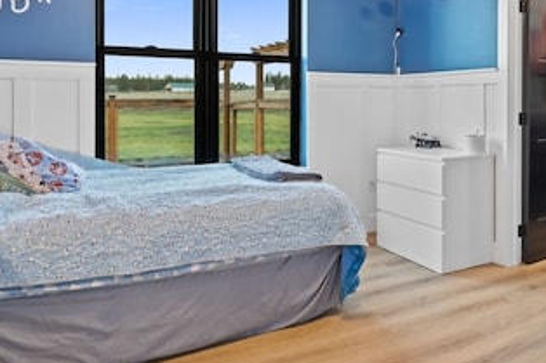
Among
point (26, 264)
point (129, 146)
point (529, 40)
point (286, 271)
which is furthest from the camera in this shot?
point (129, 146)

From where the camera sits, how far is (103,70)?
13.3 ft

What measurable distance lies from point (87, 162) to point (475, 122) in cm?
267

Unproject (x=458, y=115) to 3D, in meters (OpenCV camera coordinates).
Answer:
(1.44, -0.51, 3.98)

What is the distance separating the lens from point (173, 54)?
416 cm

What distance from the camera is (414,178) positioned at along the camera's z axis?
3.78 metres

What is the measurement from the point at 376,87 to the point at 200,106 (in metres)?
1.49

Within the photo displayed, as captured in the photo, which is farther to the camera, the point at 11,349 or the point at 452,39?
the point at 452,39

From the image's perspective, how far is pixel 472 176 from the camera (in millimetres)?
3611

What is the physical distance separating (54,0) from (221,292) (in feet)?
7.53

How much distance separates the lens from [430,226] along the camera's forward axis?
3651mm

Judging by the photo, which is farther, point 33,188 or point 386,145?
point 386,145

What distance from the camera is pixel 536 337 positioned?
2553mm

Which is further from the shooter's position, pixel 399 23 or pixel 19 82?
pixel 399 23

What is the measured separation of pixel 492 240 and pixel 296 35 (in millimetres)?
2288

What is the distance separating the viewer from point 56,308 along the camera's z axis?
245cm

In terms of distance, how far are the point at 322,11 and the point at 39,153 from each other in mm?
2458

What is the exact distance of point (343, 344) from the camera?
8.75ft

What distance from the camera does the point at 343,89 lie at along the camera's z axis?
4.49 metres

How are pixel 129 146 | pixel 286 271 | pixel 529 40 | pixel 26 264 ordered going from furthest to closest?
pixel 129 146 > pixel 529 40 > pixel 286 271 > pixel 26 264

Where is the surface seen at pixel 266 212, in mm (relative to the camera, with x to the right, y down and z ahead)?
(-12, 144, 2708)

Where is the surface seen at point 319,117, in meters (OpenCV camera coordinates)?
(0.39, -0.54, 4.45)

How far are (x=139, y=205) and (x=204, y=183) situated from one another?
1.77 feet
